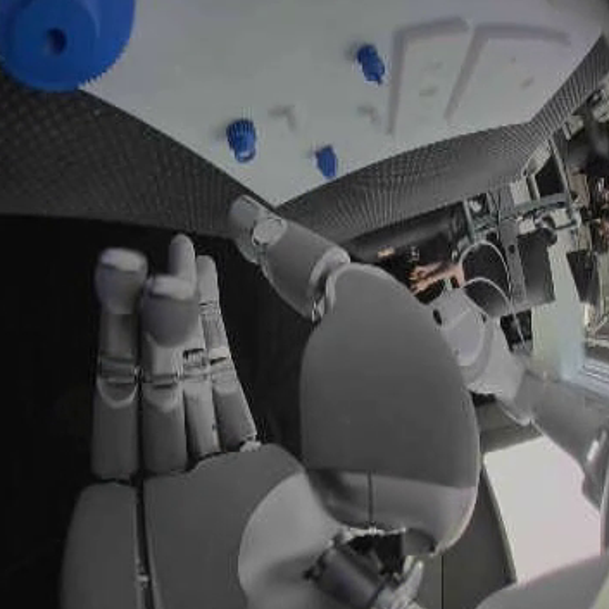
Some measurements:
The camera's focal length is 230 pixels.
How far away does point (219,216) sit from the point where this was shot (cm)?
29.8
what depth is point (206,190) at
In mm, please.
222
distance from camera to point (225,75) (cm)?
10.4
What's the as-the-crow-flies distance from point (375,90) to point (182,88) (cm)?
13.8
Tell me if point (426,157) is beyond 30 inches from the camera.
Nope
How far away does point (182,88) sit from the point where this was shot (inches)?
3.9
